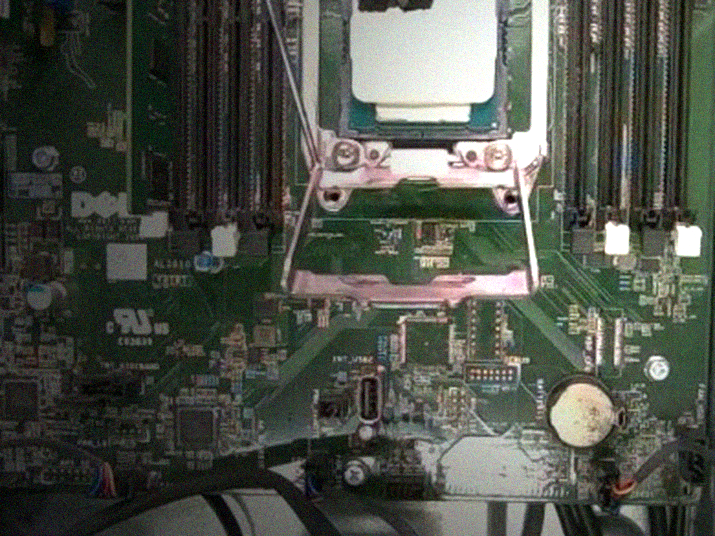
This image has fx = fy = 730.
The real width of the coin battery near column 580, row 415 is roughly 2.2 cm.
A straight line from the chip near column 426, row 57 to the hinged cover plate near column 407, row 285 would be 7.0 cm long.
